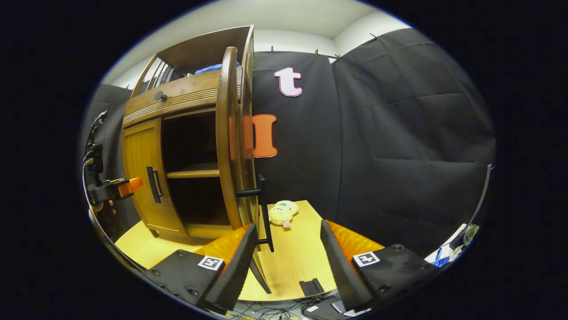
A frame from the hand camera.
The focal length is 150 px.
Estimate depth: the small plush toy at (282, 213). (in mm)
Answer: Approx. 749 millimetres.
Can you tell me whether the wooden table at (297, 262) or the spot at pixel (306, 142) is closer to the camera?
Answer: The wooden table at (297, 262).
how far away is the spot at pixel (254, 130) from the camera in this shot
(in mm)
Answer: Approx. 955 millimetres.
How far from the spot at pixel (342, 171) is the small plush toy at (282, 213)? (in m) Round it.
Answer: Approx. 0.57 metres.
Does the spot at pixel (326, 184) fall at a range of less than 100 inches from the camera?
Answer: Yes.
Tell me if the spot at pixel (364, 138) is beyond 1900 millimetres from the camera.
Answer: No.
